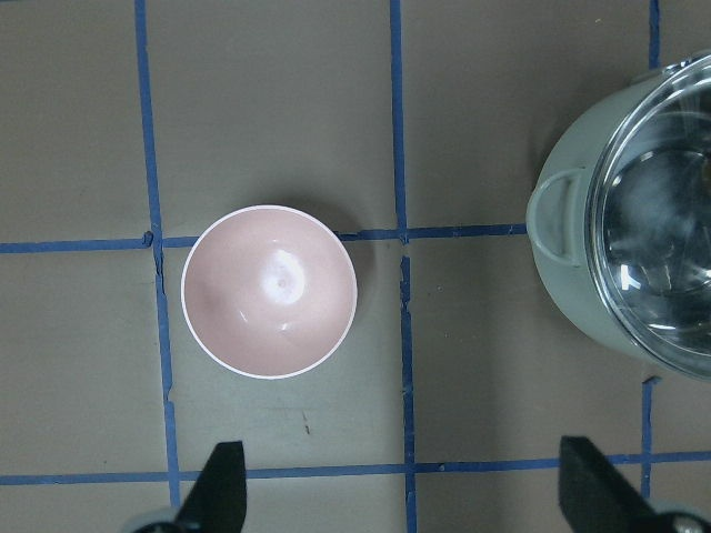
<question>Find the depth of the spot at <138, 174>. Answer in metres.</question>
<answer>0.493</answer>
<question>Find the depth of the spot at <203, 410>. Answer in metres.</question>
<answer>0.515</answer>
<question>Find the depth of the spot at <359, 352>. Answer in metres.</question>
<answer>0.509</answer>
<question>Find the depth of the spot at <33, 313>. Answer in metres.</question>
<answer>0.505</answer>
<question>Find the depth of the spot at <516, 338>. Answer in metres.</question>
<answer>0.508</answer>
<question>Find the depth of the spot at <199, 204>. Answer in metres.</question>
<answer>0.496</answer>
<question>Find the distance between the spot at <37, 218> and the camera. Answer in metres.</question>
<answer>0.497</answer>
